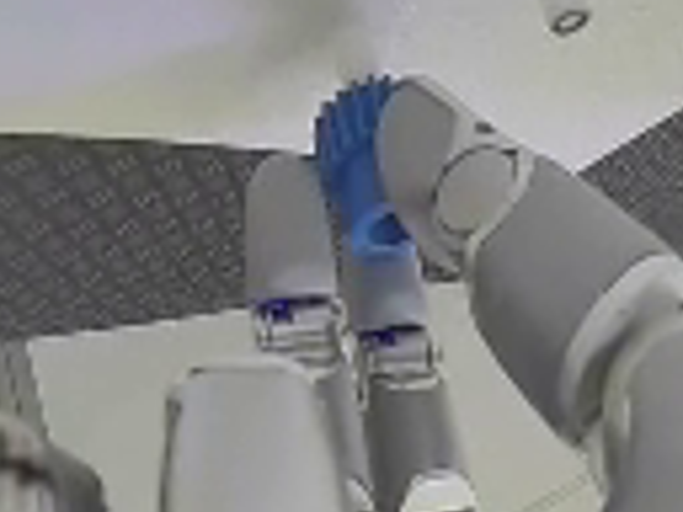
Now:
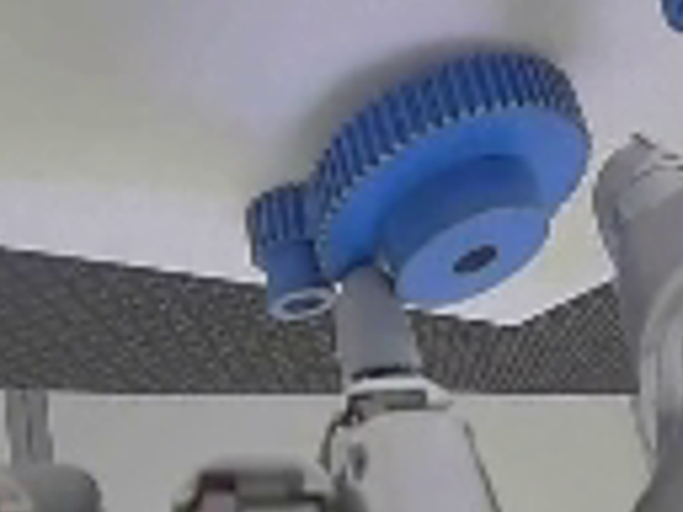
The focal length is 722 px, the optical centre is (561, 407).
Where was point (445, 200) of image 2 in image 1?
moved
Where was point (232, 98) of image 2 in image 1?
out of view
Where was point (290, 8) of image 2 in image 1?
out of view
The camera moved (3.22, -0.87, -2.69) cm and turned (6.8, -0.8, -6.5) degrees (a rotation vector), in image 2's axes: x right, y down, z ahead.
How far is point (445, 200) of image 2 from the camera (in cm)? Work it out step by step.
Match in image 1: it moved, so can't triangulate
Depth by eye ≈ 13.8 cm
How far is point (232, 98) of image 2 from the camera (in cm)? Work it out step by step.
Match in image 1: out of view, so can't triangulate
Depth by eye ≈ 12.1 cm
